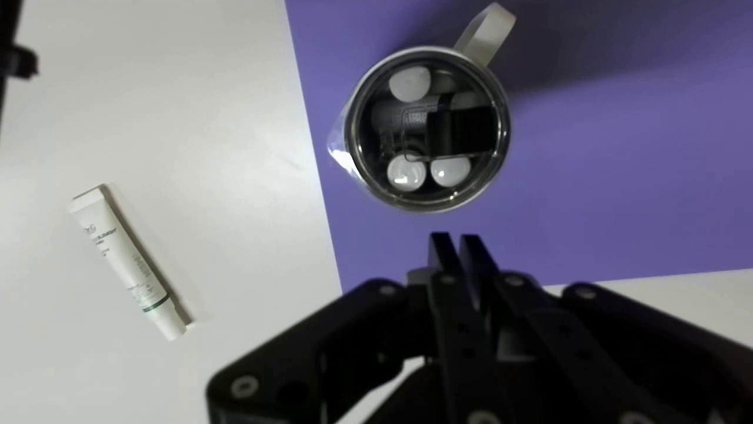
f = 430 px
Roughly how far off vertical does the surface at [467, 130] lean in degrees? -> Approx. 82°
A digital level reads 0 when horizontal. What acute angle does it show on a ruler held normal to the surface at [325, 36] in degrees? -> Approx. 89°
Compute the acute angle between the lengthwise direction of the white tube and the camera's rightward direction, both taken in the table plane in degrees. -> Approx. 60°
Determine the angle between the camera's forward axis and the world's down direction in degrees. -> Approx. 22°
